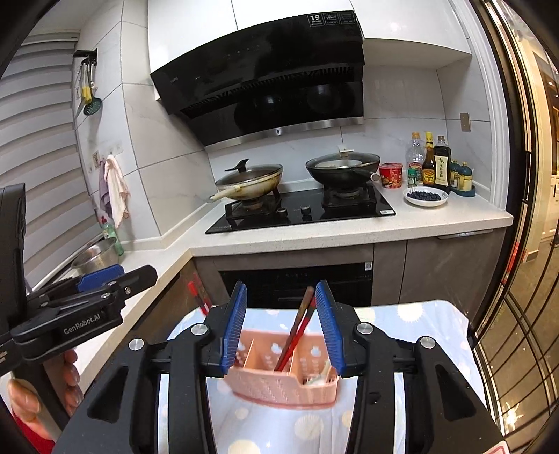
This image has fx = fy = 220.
What's the z-distance of the spot at pixel (268, 211) from the camera, in cm? Round it. Return JSON. -> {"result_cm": 93}
What is the distance between the spot at pixel (219, 355) and the spot at pixel (253, 129), measured point to point, in cm? Round it. Return JSON. -> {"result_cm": 113}
Check whether the distance from the camera to the spot at pixel (219, 355) is below 3.3 centimetres. Return JSON. -> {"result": false}
